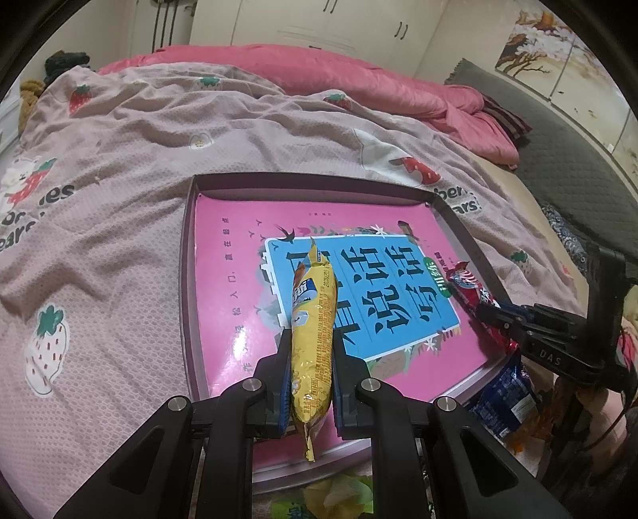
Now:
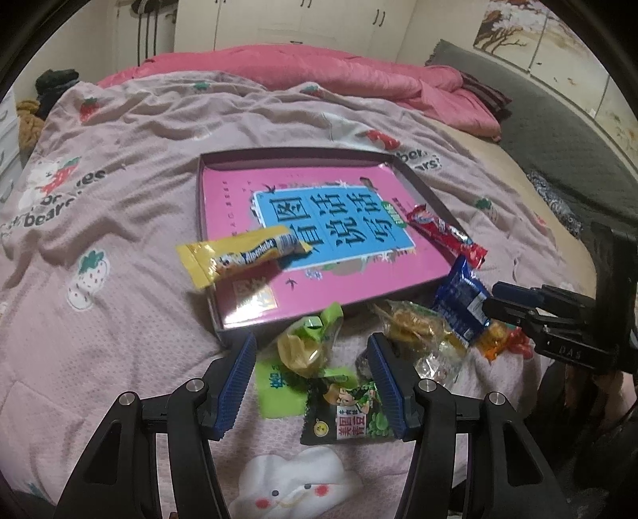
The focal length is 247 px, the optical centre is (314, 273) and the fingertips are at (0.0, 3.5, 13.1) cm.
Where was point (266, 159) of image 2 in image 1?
[282, 189]
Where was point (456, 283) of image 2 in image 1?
[506, 382]
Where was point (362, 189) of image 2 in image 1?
[401, 238]
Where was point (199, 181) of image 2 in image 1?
[188, 217]
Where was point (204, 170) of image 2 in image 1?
[198, 199]
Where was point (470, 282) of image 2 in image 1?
[521, 382]
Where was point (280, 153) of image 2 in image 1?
[302, 181]
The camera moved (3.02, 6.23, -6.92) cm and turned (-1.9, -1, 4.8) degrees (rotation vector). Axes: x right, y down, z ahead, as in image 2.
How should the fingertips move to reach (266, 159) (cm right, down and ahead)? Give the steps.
Match in image 1: (282, 189)
Lens distortion: too large to triangulate
Depth by eye ~ 29.5 cm
Right of the camera ~ -6.3 cm
Down from the camera ~ -14.9 cm
Offset = (right, down, depth) - fingertips = (-6.3, -14.9, 29.5) - (0.0, 3.5, 13.1) = (-6.3, -18.4, 16.4) cm
Between the fingers? no
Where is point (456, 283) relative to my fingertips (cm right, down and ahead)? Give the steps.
Match in image 1: (506, 382)
Lens distortion: too large to triangulate
Depth by eye ~ 20.6 cm
Right of the camera ~ 13.5 cm
Down from the camera ~ 0.9 cm
Offset = (right, down, depth) - fingertips = (13.5, 0.9, 20.6) - (0.0, 3.5, 13.1) = (13.5, -2.6, 7.5) cm
Between the fingers? no
